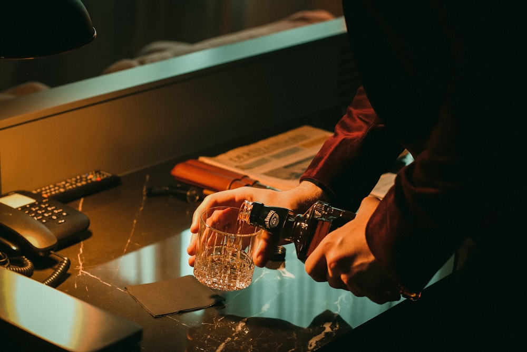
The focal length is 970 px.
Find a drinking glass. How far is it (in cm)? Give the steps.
Location: (225, 249)
Edges: (223, 206), (225, 289)
Span in the image = sqrt((225 - 223)^2 + (289 - 206)^2) = 83 px
Actual span: about 11.9 cm
Depth = focal length * actual span / span in the image = 970 * 11.9 / 83 = 139.1 cm
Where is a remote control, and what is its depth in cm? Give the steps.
Location: (79, 186)
Edges: (33, 193), (119, 177)
Span in the image = sqrt((119 - 33)^2 + (193 - 177)^2) = 87 px
Actual span: about 15.2 cm
Depth = focal length * actual span / span in the image = 970 * 15.2 / 87 = 169.5 cm
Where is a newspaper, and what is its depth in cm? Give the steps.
Location: (275, 157)
Edges: (199, 160), (332, 133)
Span in the image = sqrt((332 - 199)^2 + (160 - 133)^2) = 136 px
Actual span: about 26.2 cm
Depth = focal length * actual span / span in the image = 970 * 26.2 / 136 = 186.9 cm
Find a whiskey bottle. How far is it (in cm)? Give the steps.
Location: (296, 222)
Edges: (238, 217), (353, 218)
Span in the image = sqrt((353 - 238)^2 + (218 - 217)^2) = 115 px
Actual span: about 15.7 cm
Depth = focal length * actual span / span in the image = 970 * 15.7 / 115 = 132.4 cm
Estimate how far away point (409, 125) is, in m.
1.297
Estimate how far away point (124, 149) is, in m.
1.806
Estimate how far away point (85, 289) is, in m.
1.387
